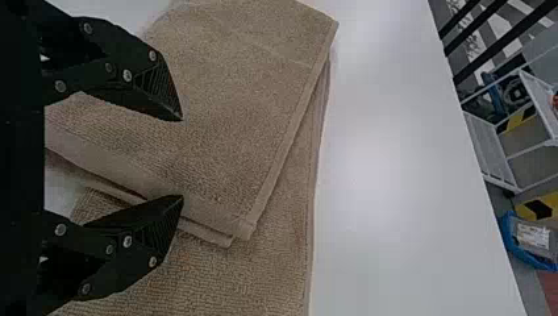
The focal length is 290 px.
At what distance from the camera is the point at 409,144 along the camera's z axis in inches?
14.00

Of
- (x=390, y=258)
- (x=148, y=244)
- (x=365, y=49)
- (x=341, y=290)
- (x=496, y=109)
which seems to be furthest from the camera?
(x=496, y=109)

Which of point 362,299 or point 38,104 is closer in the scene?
point 38,104

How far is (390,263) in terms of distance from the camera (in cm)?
25.6

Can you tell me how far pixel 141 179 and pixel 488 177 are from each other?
2066 millimetres

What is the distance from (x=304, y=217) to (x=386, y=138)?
0.16 metres

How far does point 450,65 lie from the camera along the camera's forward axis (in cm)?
244.9

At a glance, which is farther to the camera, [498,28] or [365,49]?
[498,28]

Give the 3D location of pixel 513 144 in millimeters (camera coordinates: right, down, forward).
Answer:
(1597, -87, 1961)

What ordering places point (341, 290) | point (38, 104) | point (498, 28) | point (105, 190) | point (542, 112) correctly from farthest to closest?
1. point (498, 28)
2. point (542, 112)
3. point (341, 290)
4. point (105, 190)
5. point (38, 104)

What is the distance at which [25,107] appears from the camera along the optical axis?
0.09 metres

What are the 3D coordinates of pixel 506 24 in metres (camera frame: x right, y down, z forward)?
(2.917, -1.735, 3.711)

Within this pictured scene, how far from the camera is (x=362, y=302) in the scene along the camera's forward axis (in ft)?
0.75

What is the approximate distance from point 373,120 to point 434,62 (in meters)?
0.25

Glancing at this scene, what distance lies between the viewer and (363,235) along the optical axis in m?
0.26

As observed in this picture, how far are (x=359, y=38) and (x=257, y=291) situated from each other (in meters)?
0.39

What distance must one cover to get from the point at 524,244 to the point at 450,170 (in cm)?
170.8

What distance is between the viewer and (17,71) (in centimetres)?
9.1

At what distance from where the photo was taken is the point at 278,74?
0.30 meters

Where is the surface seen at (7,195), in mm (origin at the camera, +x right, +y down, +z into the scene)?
(-87, 12, 90)

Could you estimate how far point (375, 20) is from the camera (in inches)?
19.31

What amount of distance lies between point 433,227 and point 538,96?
1.84 m

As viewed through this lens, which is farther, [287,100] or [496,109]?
[496,109]
